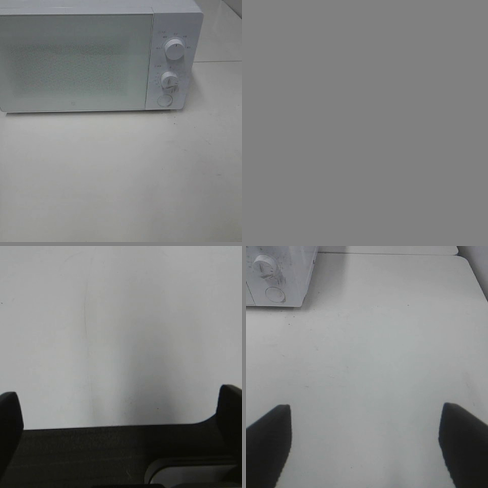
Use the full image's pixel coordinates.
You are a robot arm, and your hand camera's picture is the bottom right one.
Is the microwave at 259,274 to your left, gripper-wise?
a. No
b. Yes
b
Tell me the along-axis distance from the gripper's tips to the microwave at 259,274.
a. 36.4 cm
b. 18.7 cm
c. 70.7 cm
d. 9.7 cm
a
